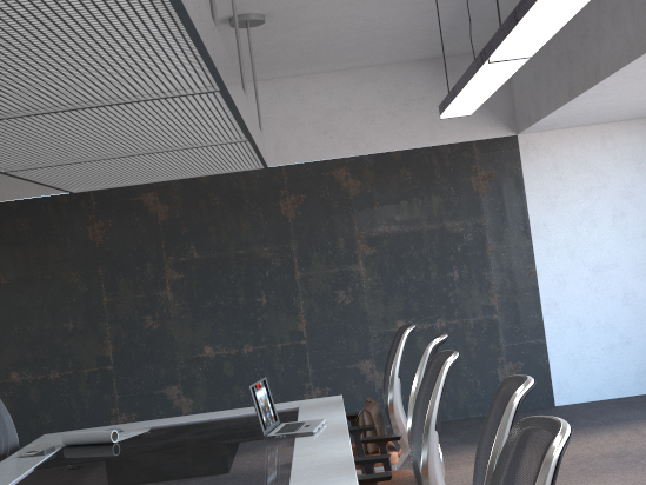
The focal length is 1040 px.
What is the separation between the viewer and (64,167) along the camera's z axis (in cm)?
585

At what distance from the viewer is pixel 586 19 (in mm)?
6986

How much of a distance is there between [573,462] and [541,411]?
223 centimetres

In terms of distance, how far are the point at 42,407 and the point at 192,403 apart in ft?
4.51

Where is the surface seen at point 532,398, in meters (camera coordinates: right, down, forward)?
(1.94, 1.44, 9.68)

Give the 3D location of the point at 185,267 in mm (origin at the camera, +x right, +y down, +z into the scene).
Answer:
(-1276, 233, 9686)

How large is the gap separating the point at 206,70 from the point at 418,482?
204 centimetres

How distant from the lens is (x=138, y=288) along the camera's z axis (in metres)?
9.68

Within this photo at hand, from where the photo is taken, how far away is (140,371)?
967 cm

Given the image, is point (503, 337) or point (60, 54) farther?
point (503, 337)

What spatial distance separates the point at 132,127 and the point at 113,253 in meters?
5.14

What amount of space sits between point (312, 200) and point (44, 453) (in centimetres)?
448

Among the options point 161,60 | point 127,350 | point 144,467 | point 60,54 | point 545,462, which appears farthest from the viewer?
point 127,350

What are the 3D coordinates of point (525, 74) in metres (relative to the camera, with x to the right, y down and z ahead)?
(1.76, -1.46, 9.06)

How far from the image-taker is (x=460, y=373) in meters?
9.69

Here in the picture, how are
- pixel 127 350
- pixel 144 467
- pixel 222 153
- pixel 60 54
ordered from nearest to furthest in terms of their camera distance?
pixel 60 54 → pixel 144 467 → pixel 222 153 → pixel 127 350

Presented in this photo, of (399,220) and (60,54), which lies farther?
(399,220)

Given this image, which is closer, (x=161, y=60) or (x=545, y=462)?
(x=545, y=462)

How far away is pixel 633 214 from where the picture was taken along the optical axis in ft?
31.9

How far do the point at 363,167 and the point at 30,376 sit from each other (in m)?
3.63

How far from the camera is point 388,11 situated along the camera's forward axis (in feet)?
24.8

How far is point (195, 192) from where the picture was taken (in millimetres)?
9698

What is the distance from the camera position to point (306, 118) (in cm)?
972
